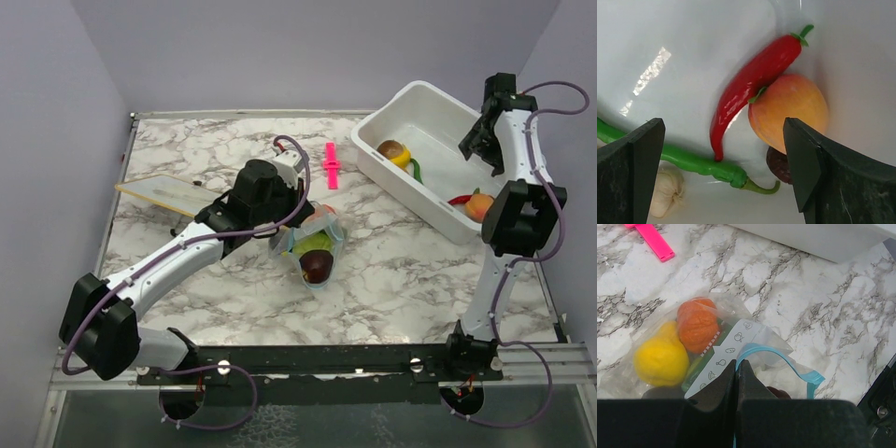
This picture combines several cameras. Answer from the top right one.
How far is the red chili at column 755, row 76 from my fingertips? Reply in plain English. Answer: 3.9 inches in a straight line.
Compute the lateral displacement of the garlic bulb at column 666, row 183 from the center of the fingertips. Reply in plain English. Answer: Roughly 2.7 inches to the left for the garlic bulb at column 666, row 183.
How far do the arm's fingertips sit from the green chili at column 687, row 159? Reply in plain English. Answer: roughly 5.6 inches
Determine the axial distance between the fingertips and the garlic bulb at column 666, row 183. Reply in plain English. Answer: 0.7 inches from the fingertips.
